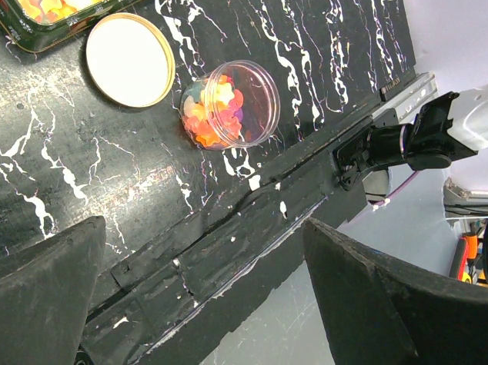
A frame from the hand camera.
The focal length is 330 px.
- What is the remaining forward travel for the fingers to reach the round white lid? Roughly is fine.
- 20 cm.
- Is it a move to the right to line the TCP up with the round white lid?
- No.
